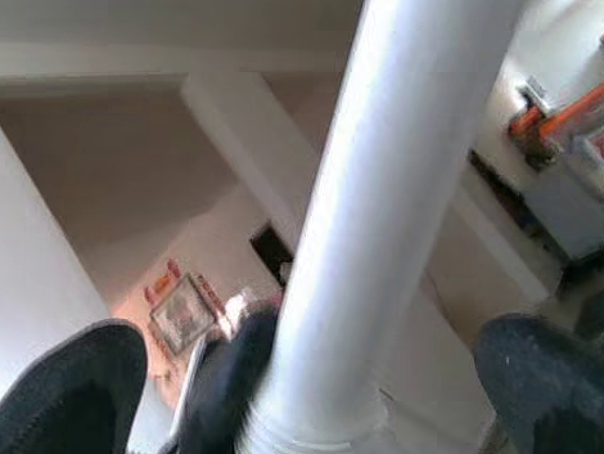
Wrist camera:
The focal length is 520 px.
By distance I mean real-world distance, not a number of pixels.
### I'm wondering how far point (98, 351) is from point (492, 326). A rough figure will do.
7 centimeters.

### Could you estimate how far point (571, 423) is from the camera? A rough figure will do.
8 centimeters.

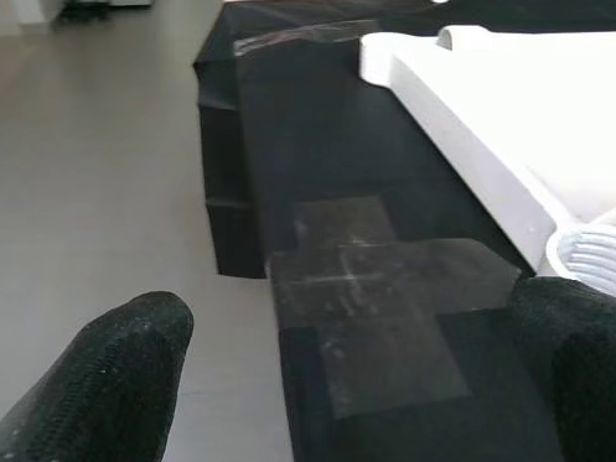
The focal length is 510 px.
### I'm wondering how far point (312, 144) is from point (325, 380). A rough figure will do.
21 centimeters.

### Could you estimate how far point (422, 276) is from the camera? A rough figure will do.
26 centimeters.

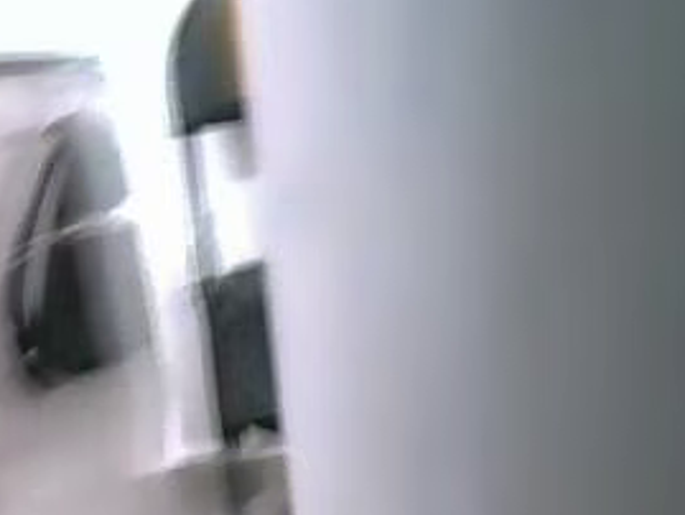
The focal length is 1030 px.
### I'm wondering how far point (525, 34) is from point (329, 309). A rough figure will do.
2 centimeters.

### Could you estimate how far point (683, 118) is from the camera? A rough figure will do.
5 centimeters.

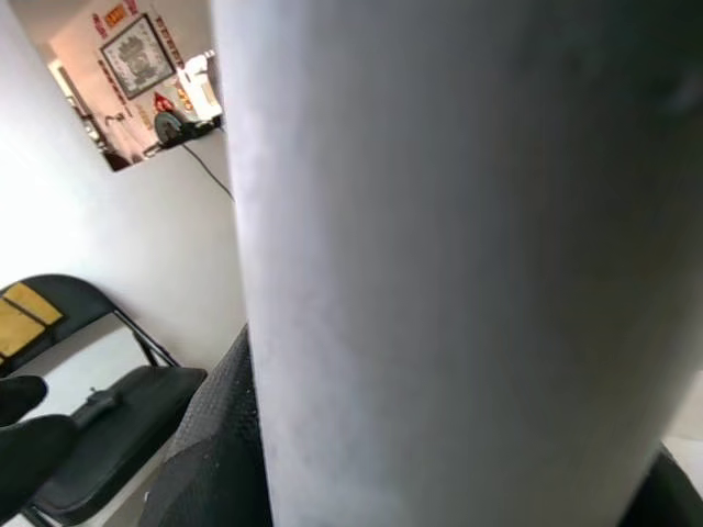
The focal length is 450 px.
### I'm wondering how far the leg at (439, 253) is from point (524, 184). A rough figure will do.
1 centimeter.

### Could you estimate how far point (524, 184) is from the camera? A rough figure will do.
4 centimeters.

